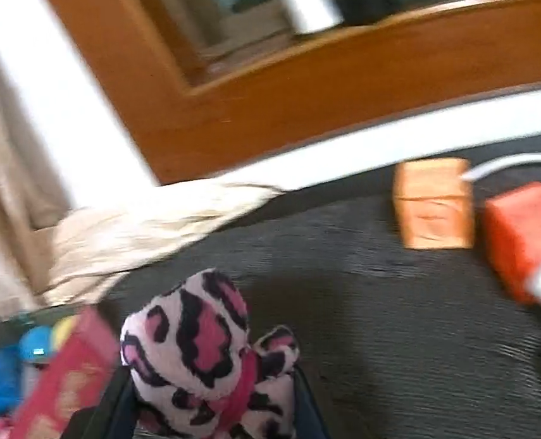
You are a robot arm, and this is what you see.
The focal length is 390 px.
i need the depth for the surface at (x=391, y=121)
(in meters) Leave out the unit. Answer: 0.427
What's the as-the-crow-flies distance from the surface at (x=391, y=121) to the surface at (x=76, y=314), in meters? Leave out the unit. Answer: 0.397
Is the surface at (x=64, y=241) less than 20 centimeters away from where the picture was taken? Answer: Nope.
